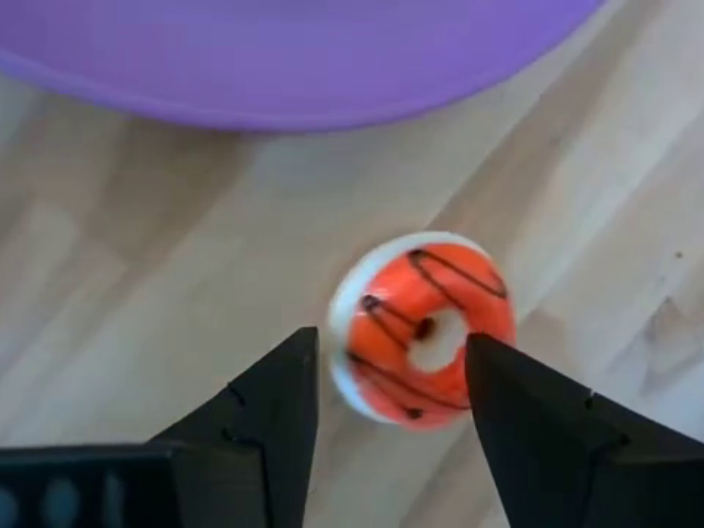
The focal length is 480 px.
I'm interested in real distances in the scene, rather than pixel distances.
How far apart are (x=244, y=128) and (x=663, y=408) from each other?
0.205 meters

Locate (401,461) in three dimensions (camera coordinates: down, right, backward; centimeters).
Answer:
(6.3, 1.6, -15.0)

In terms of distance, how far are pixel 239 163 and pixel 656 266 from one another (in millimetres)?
153

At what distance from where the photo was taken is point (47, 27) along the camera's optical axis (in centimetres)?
7.9

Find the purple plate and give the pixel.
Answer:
[250, 59]

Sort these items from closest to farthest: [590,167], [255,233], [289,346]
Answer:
[289,346] < [255,233] < [590,167]

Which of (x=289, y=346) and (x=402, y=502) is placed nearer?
(x=289, y=346)

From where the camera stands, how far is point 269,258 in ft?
0.384

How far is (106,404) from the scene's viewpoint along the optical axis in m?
0.111

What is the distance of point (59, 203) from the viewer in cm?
9.7

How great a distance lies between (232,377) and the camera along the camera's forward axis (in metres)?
0.121

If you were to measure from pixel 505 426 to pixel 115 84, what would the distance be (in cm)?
9.3

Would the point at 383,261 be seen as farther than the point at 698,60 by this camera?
No

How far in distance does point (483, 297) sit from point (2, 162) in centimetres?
11.0

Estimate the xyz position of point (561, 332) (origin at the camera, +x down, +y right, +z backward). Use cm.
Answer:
(2.3, 7.2, -16.2)

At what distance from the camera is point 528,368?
85 millimetres

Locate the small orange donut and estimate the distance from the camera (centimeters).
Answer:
[418, 326], 12.0 centimeters

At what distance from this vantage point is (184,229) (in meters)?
0.107

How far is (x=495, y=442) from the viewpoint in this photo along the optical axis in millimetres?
91
